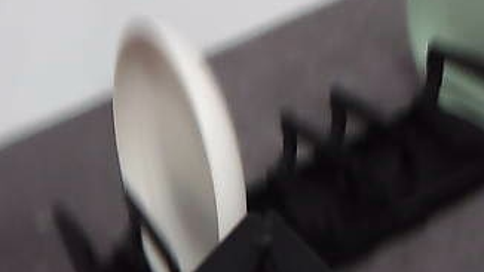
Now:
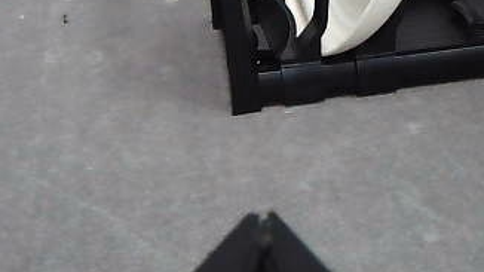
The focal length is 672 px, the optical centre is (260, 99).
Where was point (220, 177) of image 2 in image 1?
out of view
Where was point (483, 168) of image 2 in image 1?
out of view
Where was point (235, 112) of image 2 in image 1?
out of view
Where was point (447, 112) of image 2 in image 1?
out of view
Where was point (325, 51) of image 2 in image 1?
out of view
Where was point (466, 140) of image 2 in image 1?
out of view
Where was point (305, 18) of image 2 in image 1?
out of view
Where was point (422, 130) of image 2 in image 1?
out of view
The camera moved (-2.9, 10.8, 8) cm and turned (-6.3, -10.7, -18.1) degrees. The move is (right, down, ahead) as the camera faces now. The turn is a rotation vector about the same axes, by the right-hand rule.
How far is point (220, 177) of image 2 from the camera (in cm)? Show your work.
Same point in image 1: out of view, so can't triangulate
Estimated depth: about 32.6 cm
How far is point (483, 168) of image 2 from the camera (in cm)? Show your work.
Same point in image 1: out of view, so can't triangulate
Estimated depth: about 32.2 cm
